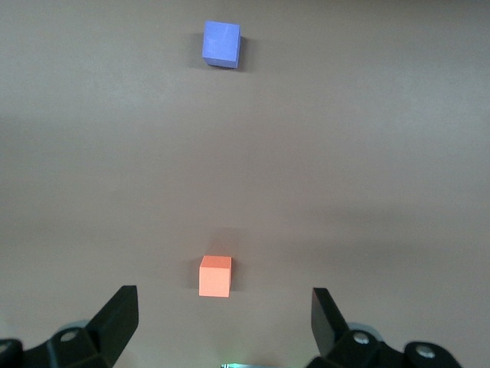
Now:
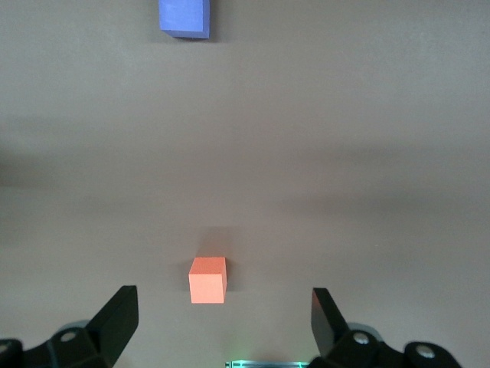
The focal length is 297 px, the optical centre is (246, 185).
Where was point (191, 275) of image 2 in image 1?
[201, 268]
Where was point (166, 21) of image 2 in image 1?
[208, 50]
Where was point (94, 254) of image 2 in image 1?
[113, 246]
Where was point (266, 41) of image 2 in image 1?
[282, 74]
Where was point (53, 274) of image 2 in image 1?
[71, 264]
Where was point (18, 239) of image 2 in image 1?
[46, 227]
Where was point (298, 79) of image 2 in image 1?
[306, 106]
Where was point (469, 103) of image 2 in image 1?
[443, 135]
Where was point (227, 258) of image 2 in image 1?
[233, 258]
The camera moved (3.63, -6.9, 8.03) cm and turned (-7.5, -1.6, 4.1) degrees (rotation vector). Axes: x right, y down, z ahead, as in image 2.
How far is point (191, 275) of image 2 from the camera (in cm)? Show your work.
Same point in image 1: (201, 268)
Lens distortion: small
Without the rotation = (201, 268) rotated by (7.5, 1.6, -4.1) degrees = (215, 230)
Disparity in y = 230 - 275 = -45 px
Pixels from centre = 230 - 185 = 45 px
Depth = (focal length · move down - pixels from centre · move ahead) / disparity = (297 · (-6.9) - 45 · 8.03) / (-45) = (-2049.3 - 361.35) / (-45) = -2410.65 / (-45) = 53.6 cm
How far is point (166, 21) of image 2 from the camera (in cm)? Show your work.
Same point in image 1: (208, 50)
Lens distortion: small
Without the rotation = (208, 50) rotated by (7.5, 1.6, -4.1) degrees = (202, 4)
Disparity in x = 202 - 166 = 36 px
Pixels from centre = 202 - 246 = -44 px
Depth = (focal length · move right - pixels from centre · move ahead) / disparity = (297 · 3.63 - (-44) · 8.03) / 36 = (1078.11 - (-353.32)) / 36 = 1431.43 / 36 = 39.8 cm
